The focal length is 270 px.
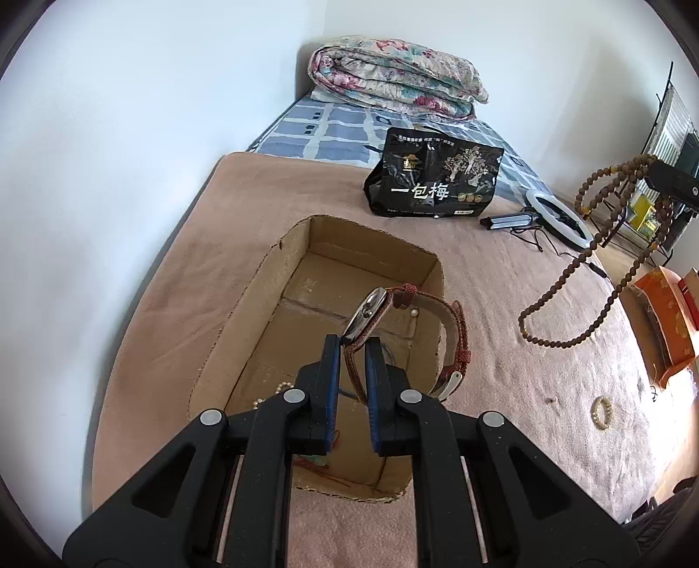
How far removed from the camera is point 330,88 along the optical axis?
2.820 ft

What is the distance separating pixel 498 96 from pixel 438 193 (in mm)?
1398

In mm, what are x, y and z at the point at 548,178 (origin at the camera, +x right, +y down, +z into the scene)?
(1482, -723, 1516)

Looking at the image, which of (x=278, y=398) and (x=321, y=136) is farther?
(x=321, y=136)

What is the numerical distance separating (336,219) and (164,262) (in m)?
0.237

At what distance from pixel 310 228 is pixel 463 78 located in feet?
3.174

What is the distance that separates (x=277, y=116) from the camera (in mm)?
739

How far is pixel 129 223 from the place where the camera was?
24.5cm

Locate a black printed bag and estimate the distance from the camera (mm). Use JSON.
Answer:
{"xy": [437, 179], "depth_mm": 408}

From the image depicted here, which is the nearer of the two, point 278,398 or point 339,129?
point 278,398

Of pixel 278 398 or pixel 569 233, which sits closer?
pixel 278 398

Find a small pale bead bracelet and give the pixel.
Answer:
[602,412]

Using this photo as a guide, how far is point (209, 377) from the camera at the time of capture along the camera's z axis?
18.0 centimetres

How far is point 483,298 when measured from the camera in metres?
0.350

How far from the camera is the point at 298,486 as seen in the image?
134mm

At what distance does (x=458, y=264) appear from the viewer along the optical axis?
38.6cm

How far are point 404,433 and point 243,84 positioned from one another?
0.653 meters

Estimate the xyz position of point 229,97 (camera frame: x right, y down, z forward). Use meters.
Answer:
(-0.241, -0.355, 0.411)

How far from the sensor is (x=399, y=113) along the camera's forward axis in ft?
3.072

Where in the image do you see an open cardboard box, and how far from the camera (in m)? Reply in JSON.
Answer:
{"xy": [245, 306], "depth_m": 0.228}
